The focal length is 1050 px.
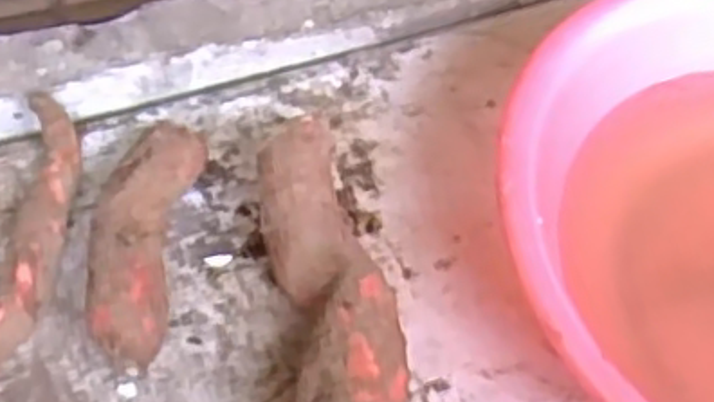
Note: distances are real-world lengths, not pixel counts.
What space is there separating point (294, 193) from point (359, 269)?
0.064 metres

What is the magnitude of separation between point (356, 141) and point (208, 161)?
10.6cm

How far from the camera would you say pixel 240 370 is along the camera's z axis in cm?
63.7

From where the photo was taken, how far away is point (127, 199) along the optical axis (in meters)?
0.656

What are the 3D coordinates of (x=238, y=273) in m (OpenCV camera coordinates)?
(-0.076, 0.046, 0.680)

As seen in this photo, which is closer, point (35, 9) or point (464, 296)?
point (464, 296)

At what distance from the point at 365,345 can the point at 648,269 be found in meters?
0.200

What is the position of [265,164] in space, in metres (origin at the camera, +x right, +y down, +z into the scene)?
(-0.057, -0.023, 0.656)

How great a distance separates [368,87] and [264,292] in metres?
0.195

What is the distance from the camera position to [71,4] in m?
1.610

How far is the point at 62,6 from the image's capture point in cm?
160.0

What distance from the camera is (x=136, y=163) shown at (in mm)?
678

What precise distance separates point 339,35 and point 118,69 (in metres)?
0.174

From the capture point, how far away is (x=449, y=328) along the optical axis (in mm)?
666

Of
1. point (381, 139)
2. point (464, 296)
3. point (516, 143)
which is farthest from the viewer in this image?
point (381, 139)

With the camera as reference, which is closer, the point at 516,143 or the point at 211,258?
the point at 516,143

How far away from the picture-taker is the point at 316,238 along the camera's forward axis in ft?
2.098

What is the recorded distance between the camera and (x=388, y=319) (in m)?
0.605

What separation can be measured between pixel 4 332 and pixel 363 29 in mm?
365

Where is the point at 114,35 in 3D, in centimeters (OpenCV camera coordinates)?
(-18.5, -12.6, 79.1)

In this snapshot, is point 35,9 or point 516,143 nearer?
point 516,143

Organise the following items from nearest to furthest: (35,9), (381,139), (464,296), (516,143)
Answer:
(516,143)
(464,296)
(381,139)
(35,9)

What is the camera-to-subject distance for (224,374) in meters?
0.634
